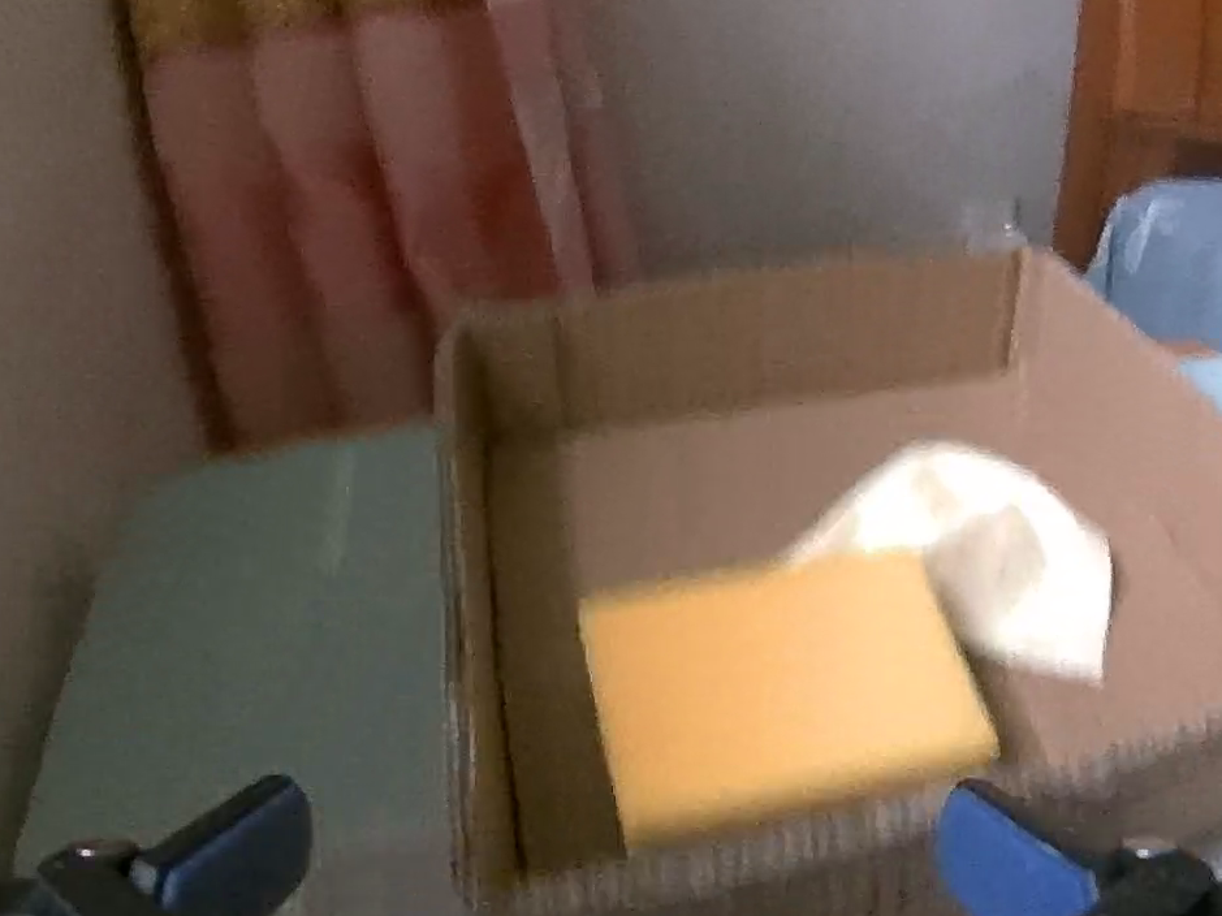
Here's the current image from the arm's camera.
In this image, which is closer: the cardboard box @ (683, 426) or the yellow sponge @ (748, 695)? The yellow sponge
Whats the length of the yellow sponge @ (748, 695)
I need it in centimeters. Approx. 10.2 centimeters
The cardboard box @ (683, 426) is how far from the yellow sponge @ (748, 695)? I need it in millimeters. Approx. 186 millimeters
